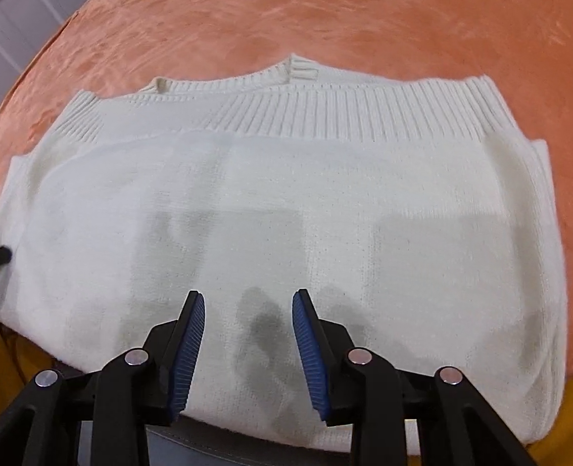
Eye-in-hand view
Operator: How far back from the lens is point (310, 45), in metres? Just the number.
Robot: 0.285
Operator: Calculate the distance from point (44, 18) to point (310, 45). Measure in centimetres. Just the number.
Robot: 156.2
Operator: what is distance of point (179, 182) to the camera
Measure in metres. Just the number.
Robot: 0.195
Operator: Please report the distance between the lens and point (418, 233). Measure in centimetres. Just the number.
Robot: 16.3
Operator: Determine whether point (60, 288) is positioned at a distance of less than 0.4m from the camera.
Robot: Yes
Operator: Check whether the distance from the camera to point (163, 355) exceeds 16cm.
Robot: No
